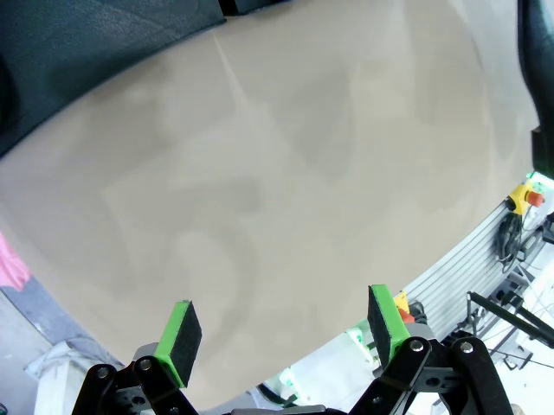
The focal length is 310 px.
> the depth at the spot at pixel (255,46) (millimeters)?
Around 224 mm.
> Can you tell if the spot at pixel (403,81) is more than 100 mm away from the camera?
Yep.
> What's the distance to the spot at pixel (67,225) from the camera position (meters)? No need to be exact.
The depth is 0.22 m.
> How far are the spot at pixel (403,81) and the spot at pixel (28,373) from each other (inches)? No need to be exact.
About 78 in apart.
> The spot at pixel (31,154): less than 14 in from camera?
Yep.
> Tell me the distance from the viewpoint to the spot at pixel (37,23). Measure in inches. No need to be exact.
Estimated at 4 in.
